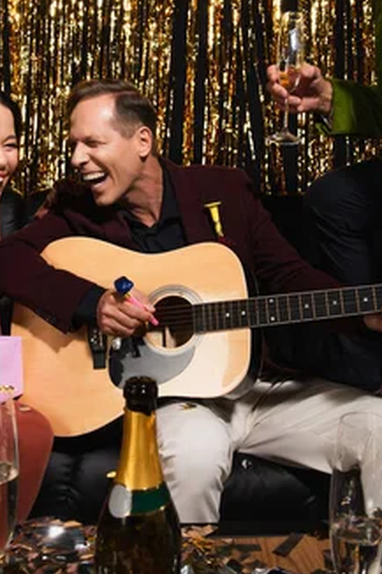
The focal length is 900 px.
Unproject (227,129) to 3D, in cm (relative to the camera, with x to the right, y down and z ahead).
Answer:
(14, -58, 329)

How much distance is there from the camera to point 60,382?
7.67 feet

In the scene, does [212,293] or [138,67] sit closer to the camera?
[212,293]

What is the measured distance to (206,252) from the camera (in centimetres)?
238

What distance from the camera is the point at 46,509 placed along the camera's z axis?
221 cm

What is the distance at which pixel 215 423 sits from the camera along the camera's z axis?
7.43 feet

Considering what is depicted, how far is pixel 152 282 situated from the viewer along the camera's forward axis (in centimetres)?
237

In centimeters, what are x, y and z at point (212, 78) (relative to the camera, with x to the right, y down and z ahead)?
(8, -76, 325)

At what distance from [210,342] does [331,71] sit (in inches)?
58.1

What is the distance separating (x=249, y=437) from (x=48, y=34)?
64.0 inches

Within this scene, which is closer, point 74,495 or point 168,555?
point 168,555

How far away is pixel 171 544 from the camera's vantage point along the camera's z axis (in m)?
1.11

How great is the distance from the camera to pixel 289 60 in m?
2.29

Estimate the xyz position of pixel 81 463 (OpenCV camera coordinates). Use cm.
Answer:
(-27, 43, 225)

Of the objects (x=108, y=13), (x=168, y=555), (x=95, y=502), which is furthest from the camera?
(x=108, y=13)

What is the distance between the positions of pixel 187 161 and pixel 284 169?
14.6 inches

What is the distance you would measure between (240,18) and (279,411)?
155 cm

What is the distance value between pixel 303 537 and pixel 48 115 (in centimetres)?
216

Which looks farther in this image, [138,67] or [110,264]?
[138,67]

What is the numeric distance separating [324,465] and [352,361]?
32 cm

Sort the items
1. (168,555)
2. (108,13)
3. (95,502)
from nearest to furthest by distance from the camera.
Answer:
(168,555) < (95,502) < (108,13)

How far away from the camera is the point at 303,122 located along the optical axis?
10.9 ft

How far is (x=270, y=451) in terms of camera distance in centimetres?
236
